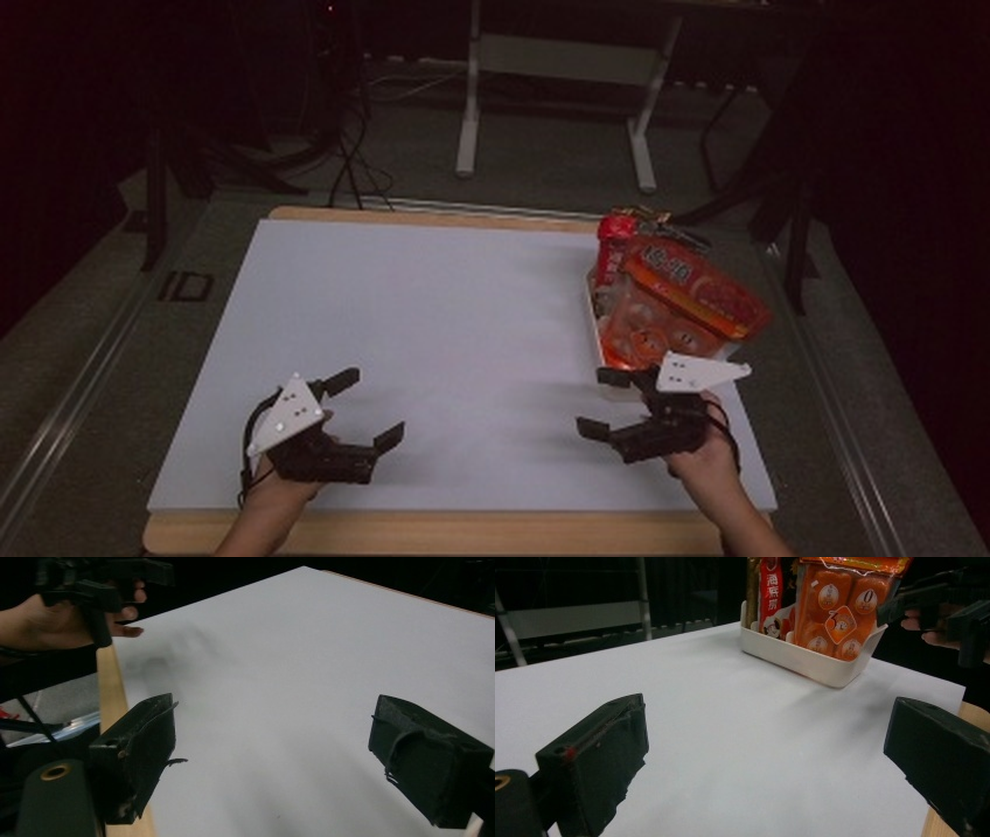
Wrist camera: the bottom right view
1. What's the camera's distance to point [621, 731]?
Its depth is about 7.4 centimeters.
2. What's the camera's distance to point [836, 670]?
Its depth is about 38.7 centimeters.
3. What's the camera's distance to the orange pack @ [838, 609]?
Its depth is about 36.8 centimeters.
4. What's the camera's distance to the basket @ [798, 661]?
Its depth is about 42.1 centimeters.
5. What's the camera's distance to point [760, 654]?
Its depth is about 46.8 centimeters.
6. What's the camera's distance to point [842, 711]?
Its depth is about 35.6 centimeters.
